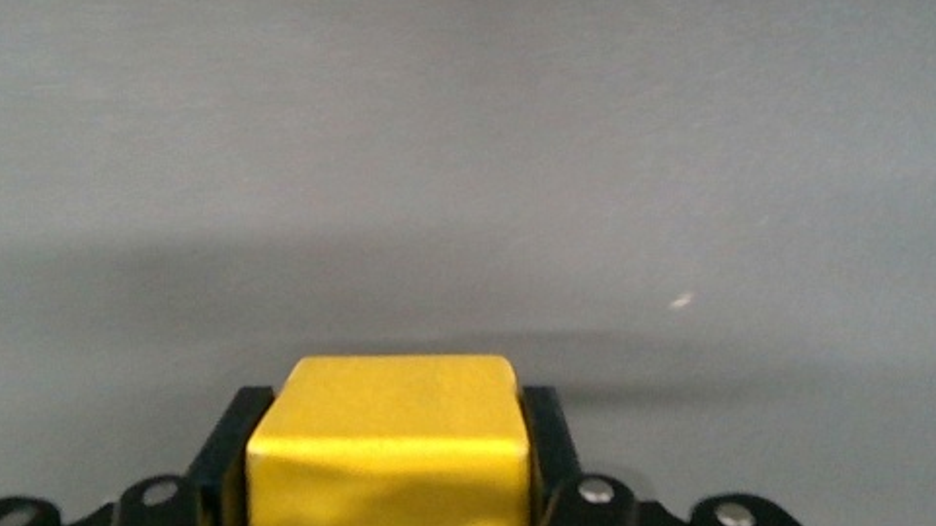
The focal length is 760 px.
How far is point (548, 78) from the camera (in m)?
0.226
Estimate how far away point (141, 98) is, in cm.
23.4
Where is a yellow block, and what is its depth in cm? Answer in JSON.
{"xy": [389, 460], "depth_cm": 12.3}
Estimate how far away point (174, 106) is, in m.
0.234
